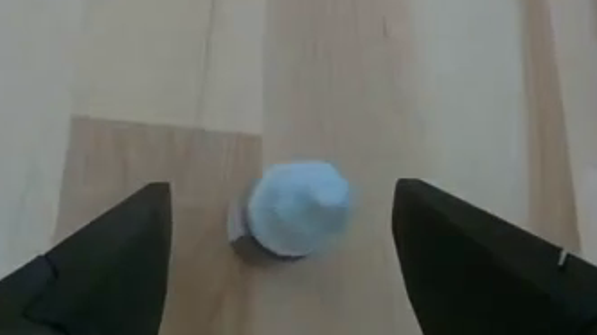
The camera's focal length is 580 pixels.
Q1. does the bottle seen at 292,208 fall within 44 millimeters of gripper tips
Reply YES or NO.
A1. YES

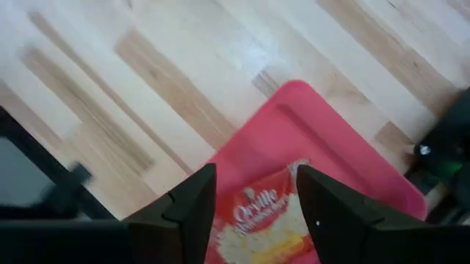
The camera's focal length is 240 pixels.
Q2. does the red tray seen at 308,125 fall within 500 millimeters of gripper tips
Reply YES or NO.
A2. YES

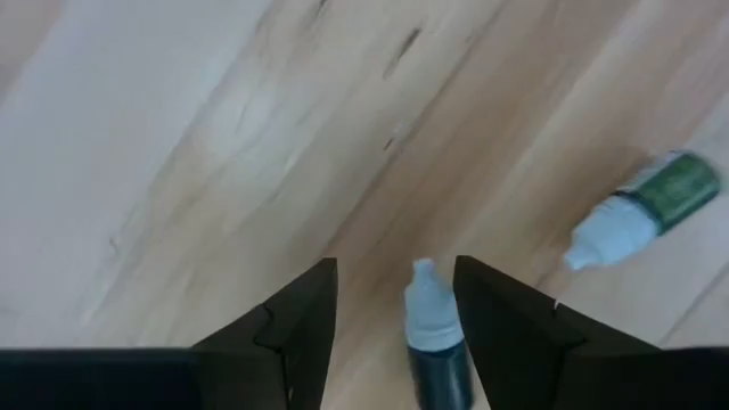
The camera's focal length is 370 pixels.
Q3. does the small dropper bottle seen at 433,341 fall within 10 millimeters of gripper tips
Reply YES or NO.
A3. NO

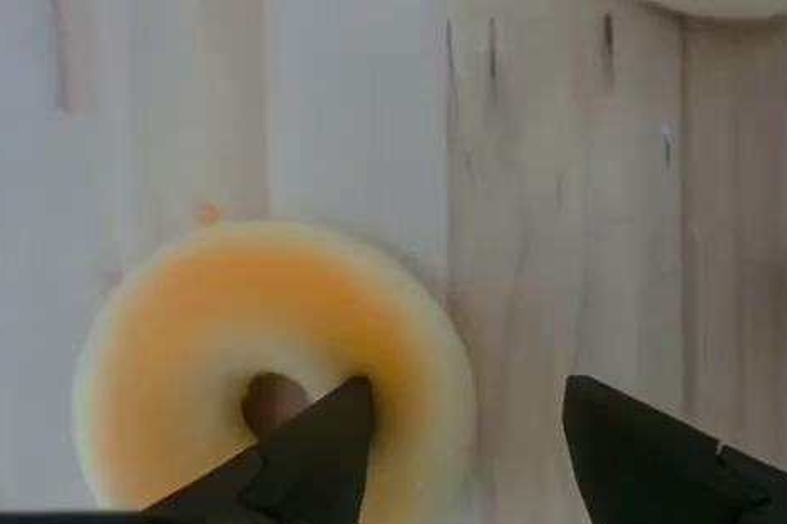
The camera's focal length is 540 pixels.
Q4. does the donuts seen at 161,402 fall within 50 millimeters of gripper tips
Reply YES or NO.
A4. NO

